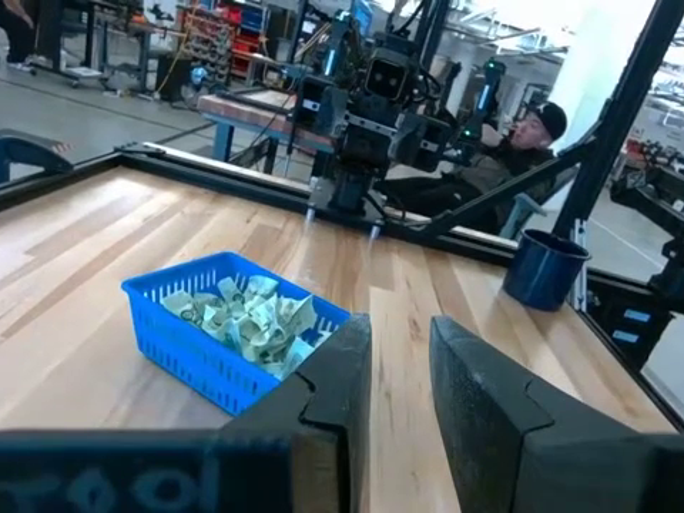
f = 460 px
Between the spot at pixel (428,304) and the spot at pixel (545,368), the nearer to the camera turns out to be the spot at pixel (545,368).
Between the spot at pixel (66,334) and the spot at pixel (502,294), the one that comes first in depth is the spot at pixel (66,334).
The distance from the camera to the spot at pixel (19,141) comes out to 58.6 cm.
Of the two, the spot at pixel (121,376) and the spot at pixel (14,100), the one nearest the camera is the spot at pixel (121,376).
